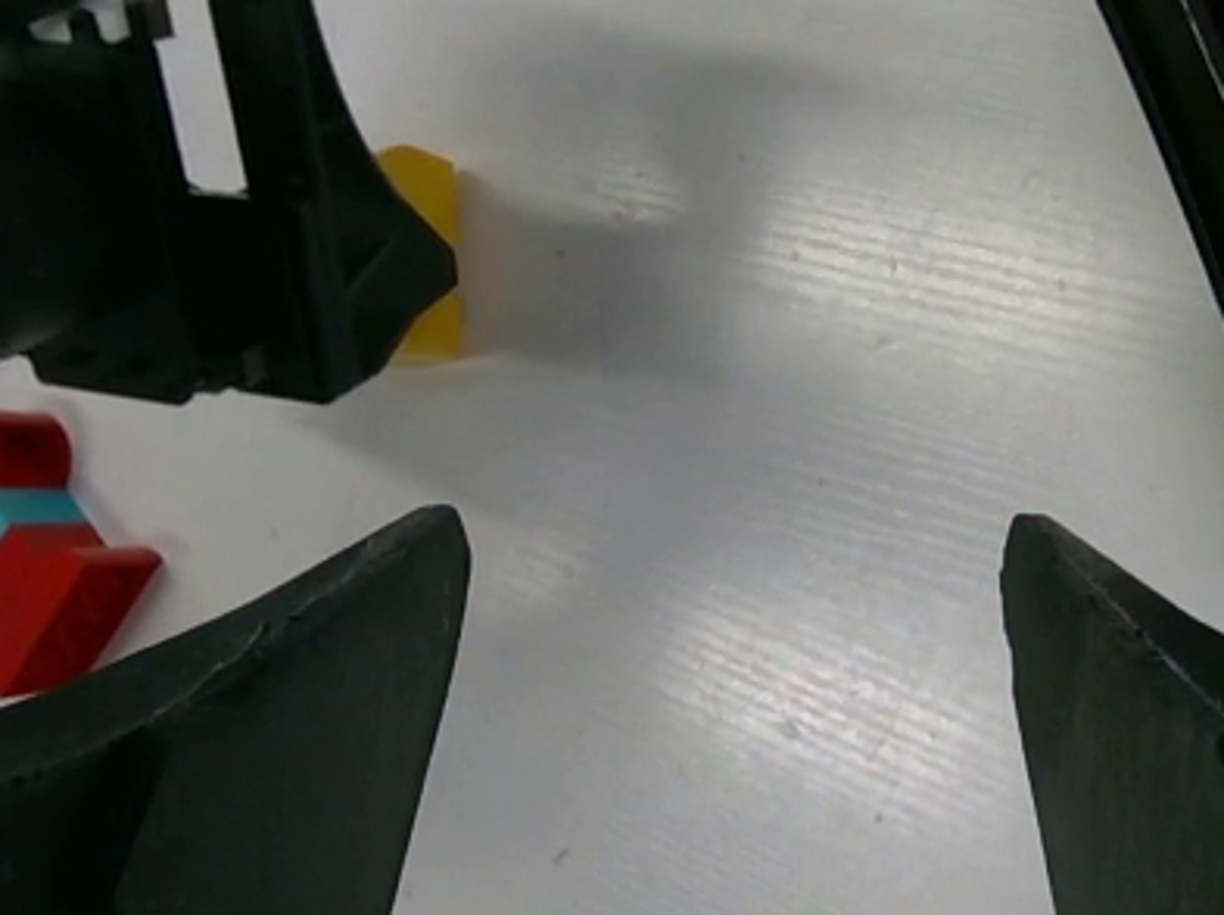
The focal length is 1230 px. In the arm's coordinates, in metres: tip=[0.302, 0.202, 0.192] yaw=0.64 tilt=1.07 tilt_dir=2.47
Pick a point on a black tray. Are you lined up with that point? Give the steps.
Black tray: at (1157, 57)
Spot straight below the gripper: (1051, 553)
Offset right in the image ~ 0.035 m
Offset up in the image ~ 0.110 m
Image right, in the arm's axes = (cos(yaw), sin(yaw)) = (cos(0.64), sin(0.64)) = (0.802, 0.597)
Image up, in the arm's axes = (-sin(yaw), cos(yaw)) = (-0.597, 0.802)
Move = offset right * image right + offset up * image up = 0.035 * (0.802, 0.597) + 0.110 * (-0.597, 0.802) = (-0.038, 0.109) m
New position = tip + move = (0.302, 0.202) + (-0.038, 0.109) = (0.264, 0.311) m
Length of the move = sqrt((-0.038)**2 + 0.109**2) = 0.115 m
Lined up (within 0.02 m)? 0.115 >= 0.02, so no
